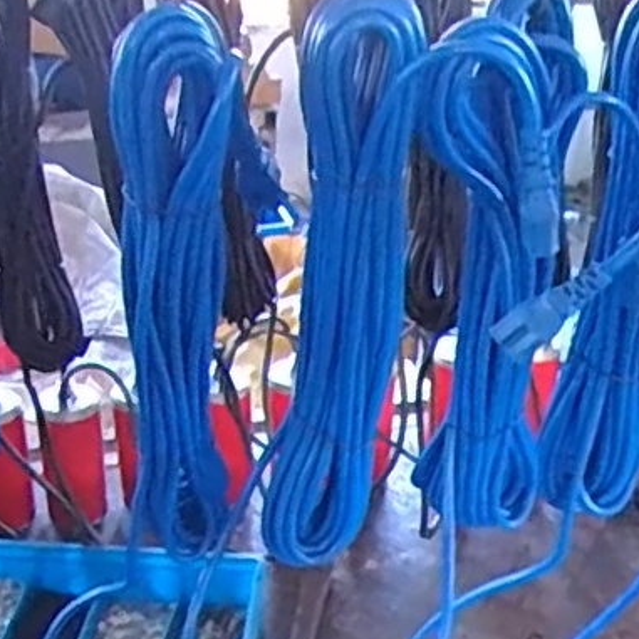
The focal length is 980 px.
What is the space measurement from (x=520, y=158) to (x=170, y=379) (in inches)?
9.08

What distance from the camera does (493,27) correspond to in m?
0.52

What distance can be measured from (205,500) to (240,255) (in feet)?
0.99

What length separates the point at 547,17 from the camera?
533mm

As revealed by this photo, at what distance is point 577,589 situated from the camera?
107.2cm

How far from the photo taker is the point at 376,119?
19.95 inches

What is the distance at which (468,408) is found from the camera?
2.029 feet

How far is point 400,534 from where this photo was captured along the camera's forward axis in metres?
1.18

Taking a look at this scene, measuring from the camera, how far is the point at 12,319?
852 mm

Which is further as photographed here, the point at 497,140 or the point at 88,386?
the point at 88,386

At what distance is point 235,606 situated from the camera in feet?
3.22

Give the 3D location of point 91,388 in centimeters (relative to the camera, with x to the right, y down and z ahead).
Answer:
(-26.0, 7.8, 109.8)

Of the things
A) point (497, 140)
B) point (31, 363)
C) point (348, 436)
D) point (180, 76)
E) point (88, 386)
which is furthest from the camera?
point (88, 386)

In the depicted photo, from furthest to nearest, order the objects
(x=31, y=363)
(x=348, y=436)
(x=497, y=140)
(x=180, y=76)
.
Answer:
(x=31, y=363) → (x=348, y=436) → (x=497, y=140) → (x=180, y=76)

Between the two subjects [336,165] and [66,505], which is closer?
[336,165]

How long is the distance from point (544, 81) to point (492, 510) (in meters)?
0.28

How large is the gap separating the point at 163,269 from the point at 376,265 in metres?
0.12

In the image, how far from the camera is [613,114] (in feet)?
1.81

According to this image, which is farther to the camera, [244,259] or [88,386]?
[88,386]

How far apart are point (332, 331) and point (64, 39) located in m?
0.43

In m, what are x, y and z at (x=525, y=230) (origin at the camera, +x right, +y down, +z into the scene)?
(0.115, -0.049, 0.558)

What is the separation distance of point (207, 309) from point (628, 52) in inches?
10.76

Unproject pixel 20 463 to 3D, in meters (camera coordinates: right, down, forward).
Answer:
(-0.353, 0.171, 1.130)
